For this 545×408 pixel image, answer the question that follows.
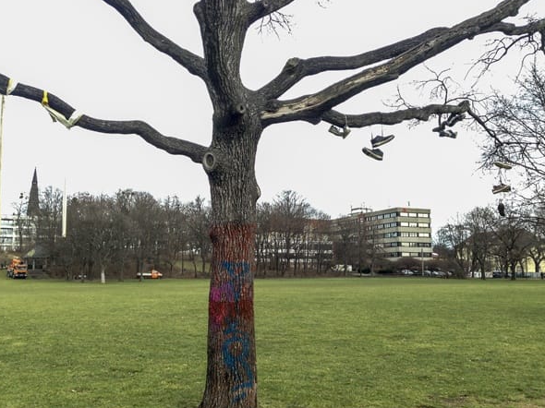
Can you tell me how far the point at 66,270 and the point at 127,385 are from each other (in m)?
55.6

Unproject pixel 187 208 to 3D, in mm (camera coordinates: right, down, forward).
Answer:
(-12306, 608, 71917)

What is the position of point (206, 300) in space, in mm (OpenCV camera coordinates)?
(-3457, 5048, 25869)

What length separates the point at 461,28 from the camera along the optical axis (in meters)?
5.06

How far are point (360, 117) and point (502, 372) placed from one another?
568 cm

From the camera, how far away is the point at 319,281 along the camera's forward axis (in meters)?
61.3

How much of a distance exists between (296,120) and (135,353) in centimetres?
730

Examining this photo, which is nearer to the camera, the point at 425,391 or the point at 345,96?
the point at 345,96

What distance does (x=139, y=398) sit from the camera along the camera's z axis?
690 cm

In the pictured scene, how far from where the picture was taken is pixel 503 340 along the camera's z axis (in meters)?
12.2

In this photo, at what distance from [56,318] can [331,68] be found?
14844 millimetres

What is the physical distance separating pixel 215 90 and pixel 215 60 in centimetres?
33

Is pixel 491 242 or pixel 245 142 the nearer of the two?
pixel 245 142

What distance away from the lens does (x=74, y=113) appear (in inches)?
190

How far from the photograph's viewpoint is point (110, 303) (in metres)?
23.8

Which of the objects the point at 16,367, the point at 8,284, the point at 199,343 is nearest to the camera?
the point at 16,367

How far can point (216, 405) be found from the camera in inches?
199

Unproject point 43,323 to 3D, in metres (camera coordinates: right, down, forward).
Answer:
(-7.23, 3.79, 15.56)

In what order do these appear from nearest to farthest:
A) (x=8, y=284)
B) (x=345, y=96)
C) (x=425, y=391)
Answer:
(x=345, y=96), (x=425, y=391), (x=8, y=284)

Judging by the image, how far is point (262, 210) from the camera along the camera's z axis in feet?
256

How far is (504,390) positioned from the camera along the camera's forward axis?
7397mm

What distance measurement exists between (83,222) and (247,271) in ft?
167

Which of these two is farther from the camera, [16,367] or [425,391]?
[16,367]
